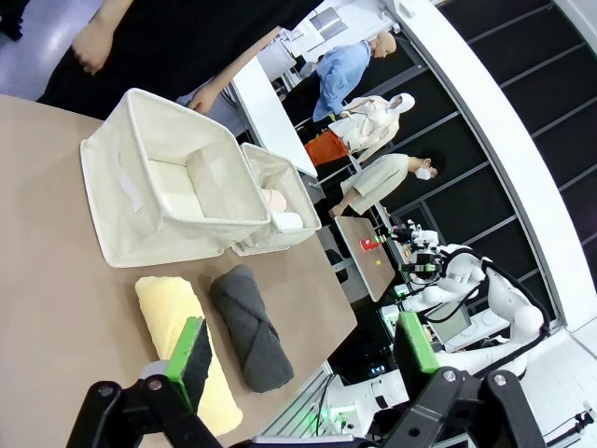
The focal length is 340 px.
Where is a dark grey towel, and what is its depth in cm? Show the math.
Position in the image: (247, 327)
Opposite edges: (225, 273), (274, 388)
Apparent span = sqrt((274 - 225)**2 + (388 - 273)**2) = 125 px
True span ~ 20.4 cm
Depth = focal length * true span / apparent span = 340 * 20.4 / 125 = 55.5 cm
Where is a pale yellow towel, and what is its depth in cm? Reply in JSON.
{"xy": [163, 313], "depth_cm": 39.3}
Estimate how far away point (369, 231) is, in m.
2.675
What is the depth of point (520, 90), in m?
3.312
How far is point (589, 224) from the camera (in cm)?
317.9
